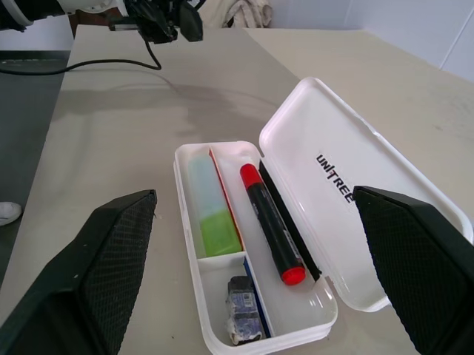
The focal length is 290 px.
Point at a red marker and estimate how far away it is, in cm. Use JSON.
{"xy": [269, 224], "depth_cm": 24.2}
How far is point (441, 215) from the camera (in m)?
0.072
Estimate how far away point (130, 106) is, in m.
0.400
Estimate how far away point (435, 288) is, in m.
0.062
